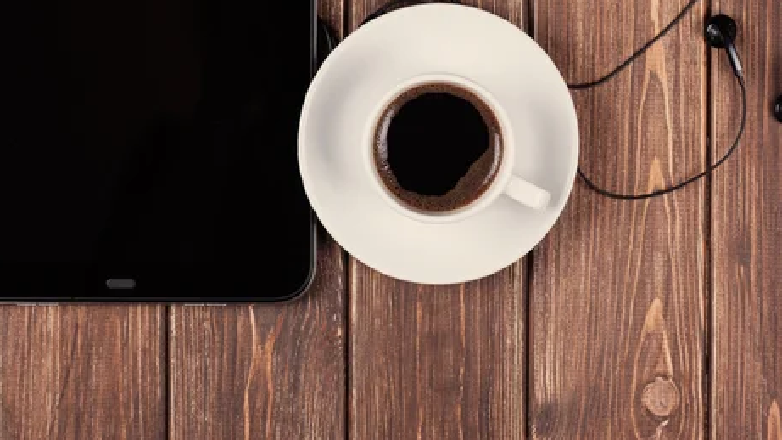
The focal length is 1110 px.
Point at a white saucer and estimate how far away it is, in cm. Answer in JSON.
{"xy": [414, 58], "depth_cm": 52.4}
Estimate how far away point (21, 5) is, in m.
0.539
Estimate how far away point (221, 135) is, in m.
0.539
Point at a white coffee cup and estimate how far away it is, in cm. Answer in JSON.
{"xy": [496, 186], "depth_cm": 50.5}
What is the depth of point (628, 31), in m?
0.552
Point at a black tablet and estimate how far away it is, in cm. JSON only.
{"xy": [117, 50], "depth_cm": 54.0}
